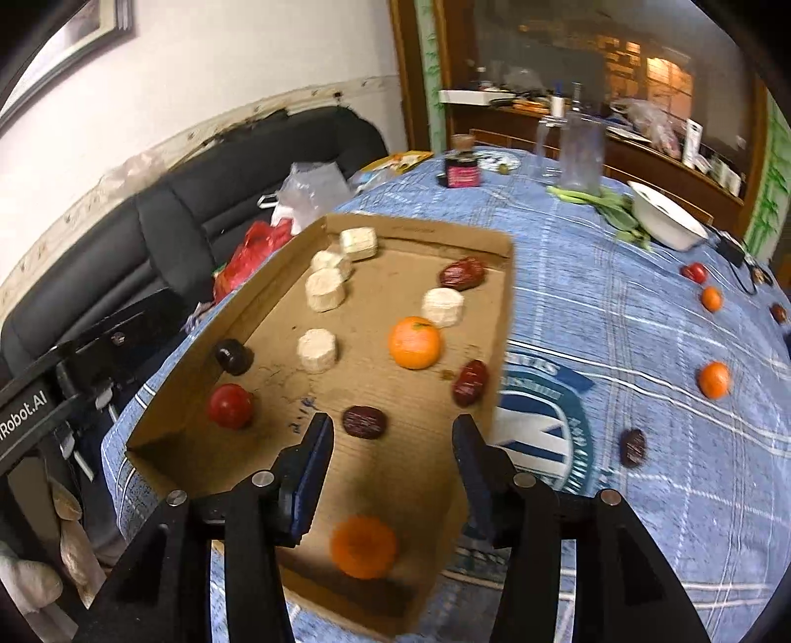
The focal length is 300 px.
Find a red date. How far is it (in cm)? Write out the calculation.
Location: (470, 383)
Opposite edges: (458, 405), (482, 362)
Apparent span = √((482 - 458)² + (405 - 362)²) = 49 px
Actual span ≈ 3.1 cm
Depth = focal length × actual span / apparent span = 300 × 3.1 / 49 = 19.0 cm
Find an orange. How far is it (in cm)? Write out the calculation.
Location: (413, 342)
Opposite edges: (388, 343), (441, 343)
Apparent span = 441 - 388 = 53 px
Actual span ≈ 3.4 cm
Depth = focal length × actual span / apparent span = 300 × 3.4 / 53 = 19.2 cm
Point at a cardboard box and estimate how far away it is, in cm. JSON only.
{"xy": [402, 476], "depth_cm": 16.0}
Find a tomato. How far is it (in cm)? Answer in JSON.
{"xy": [229, 409], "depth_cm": 17.1}
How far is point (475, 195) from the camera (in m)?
0.367
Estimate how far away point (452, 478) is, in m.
0.156
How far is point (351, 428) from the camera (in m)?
0.172
